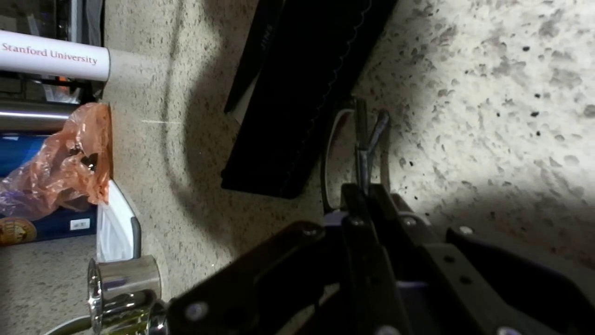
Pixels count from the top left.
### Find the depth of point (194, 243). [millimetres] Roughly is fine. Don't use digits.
Four hundred seventeen millimetres.

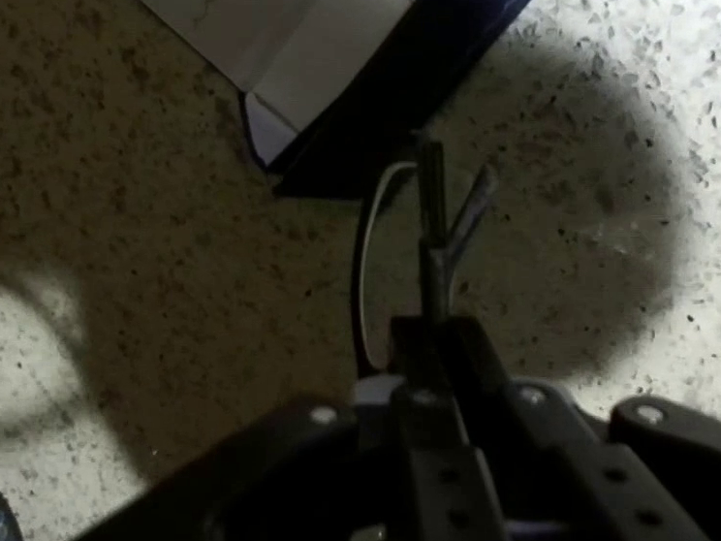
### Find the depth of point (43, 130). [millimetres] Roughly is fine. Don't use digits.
Three hundred five millimetres.

